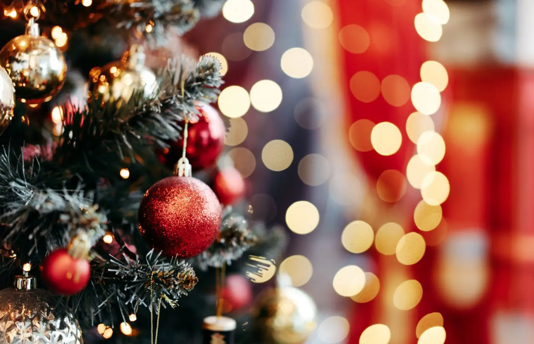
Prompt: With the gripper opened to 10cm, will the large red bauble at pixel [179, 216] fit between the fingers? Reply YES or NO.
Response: YES

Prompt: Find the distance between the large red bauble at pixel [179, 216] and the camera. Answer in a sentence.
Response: The camera is separated from the large red bauble at pixel [179, 216] by 52.5cm.

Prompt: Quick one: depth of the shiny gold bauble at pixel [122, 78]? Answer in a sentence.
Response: The shiny gold bauble at pixel [122, 78] appears at a camera distance of 59.3cm.

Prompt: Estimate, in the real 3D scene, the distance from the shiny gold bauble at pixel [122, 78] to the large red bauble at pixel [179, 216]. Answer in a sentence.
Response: In the real scene, the shiny gold bauble at pixel [122, 78] and the large red bauble at pixel [179, 216] are separated by 14.8cm, point to point.

